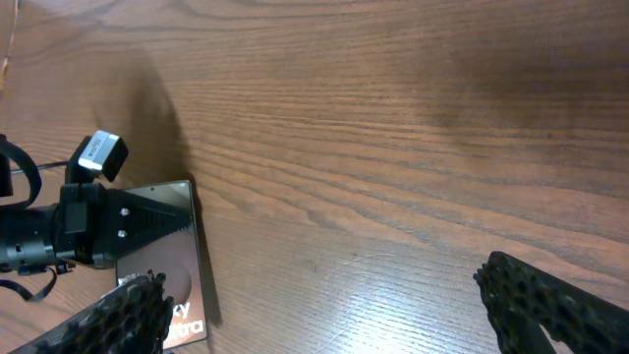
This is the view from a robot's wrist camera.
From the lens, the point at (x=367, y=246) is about 10 in away.
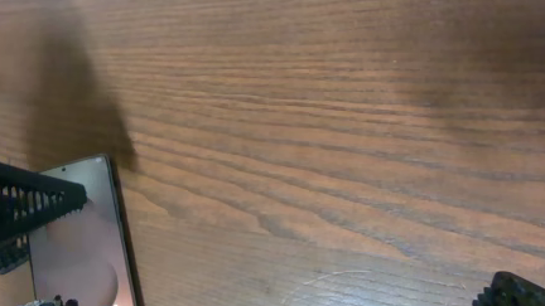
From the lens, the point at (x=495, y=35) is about 9 in away.
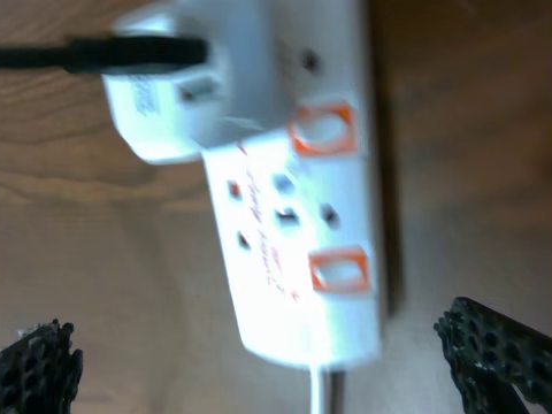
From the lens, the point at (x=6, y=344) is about 16 in away.
